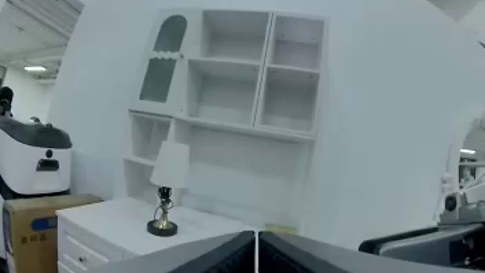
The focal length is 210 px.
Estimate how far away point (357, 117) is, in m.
1.125
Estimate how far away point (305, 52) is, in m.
1.212
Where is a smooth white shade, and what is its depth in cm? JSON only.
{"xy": [173, 161], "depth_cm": 76.9}
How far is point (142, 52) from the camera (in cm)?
136.9
